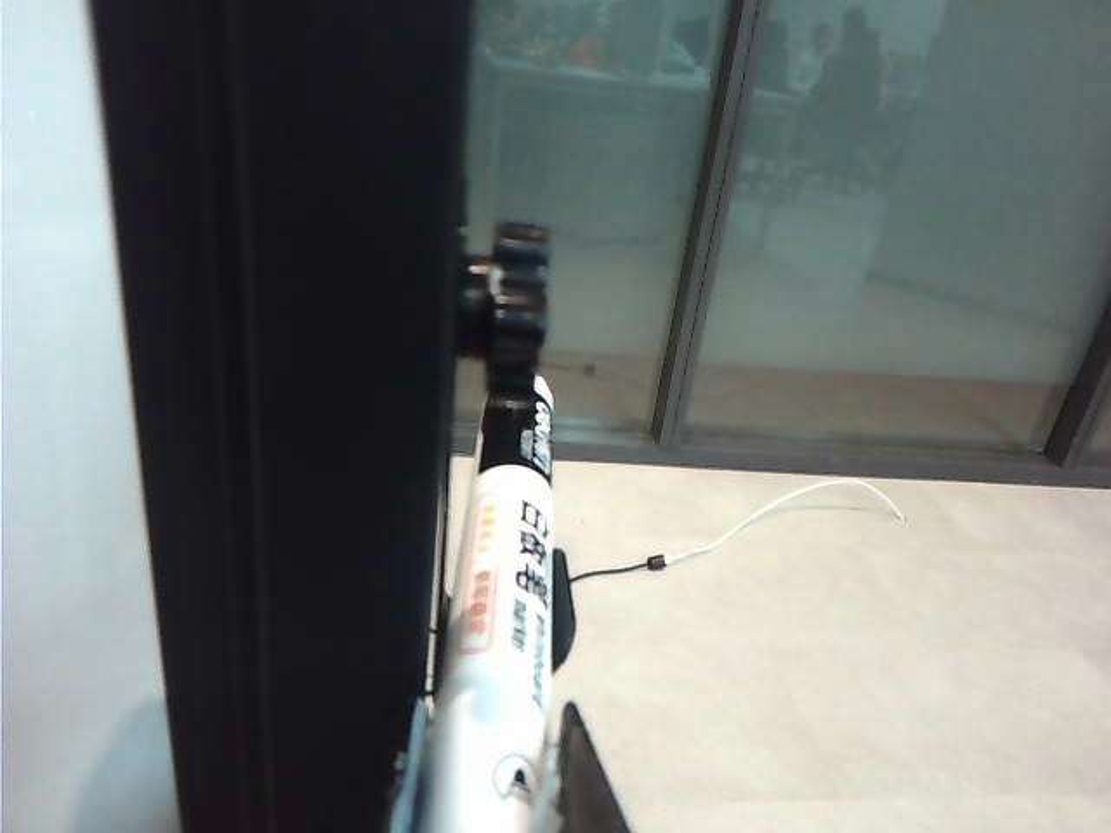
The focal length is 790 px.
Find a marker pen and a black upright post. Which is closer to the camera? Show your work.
Marker pen: pixel (512, 575), depth ≈ 12.0 cm
Black upright post: pixel (297, 436), depth ≈ 8.4 cm
Comparison: 8.4 < 12.0
Closer to the camera: black upright post
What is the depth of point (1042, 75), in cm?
145.5
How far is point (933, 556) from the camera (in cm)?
157.5
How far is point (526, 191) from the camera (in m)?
1.487
